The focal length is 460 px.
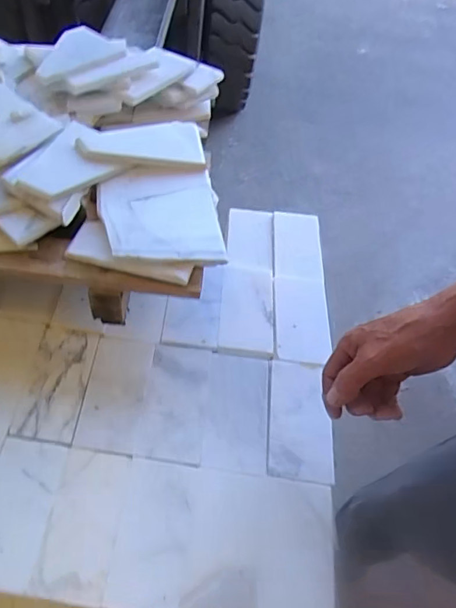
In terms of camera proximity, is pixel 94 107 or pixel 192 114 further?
pixel 192 114

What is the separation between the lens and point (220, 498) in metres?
0.51

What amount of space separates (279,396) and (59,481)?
281 mm

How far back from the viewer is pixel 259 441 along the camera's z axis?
55.1 centimetres

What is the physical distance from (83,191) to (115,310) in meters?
0.14

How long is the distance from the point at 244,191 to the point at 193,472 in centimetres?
169.4

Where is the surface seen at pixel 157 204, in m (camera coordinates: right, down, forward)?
(-0.085, -0.115, 0.537)

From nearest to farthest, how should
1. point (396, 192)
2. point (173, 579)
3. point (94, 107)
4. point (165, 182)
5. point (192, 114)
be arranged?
point (173, 579) < point (165, 182) < point (94, 107) < point (192, 114) < point (396, 192)

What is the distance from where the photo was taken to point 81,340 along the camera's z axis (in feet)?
1.97

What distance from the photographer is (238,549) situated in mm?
479

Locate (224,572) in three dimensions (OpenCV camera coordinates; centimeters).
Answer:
(-0.5, 27.1, 46.3)

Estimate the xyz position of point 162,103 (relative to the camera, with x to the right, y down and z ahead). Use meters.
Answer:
(-0.100, -0.299, 0.693)

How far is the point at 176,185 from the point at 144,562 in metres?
0.42

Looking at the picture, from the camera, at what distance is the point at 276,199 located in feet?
6.89

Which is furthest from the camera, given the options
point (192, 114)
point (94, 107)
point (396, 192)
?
point (396, 192)

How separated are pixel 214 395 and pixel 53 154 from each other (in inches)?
13.86

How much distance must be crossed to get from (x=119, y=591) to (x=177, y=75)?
665mm

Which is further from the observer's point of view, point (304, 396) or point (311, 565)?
point (304, 396)

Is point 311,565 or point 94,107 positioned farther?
point 94,107

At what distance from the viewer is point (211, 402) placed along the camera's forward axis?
0.57 meters

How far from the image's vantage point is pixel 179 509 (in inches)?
19.46

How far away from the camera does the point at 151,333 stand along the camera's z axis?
617mm

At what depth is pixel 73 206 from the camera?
50.8 cm
